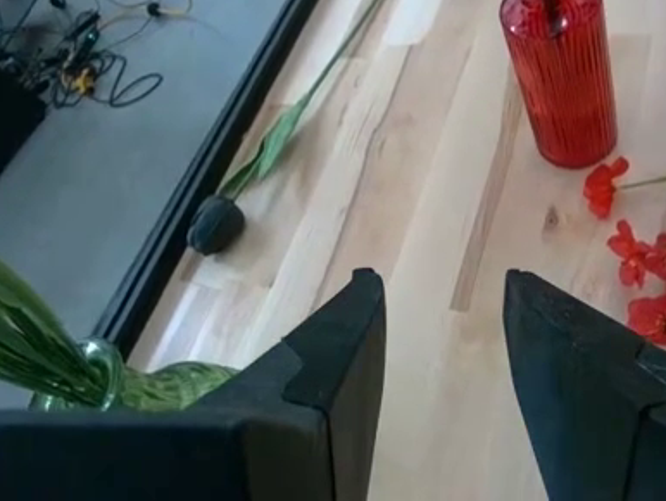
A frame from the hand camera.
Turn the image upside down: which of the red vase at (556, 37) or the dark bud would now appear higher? the dark bud
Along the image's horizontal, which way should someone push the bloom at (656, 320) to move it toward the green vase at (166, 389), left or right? left
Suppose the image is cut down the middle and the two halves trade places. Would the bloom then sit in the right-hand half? no
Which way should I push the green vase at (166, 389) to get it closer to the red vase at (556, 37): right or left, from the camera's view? right
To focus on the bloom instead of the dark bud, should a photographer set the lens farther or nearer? nearer
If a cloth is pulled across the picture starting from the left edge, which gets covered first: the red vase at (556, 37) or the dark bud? the dark bud
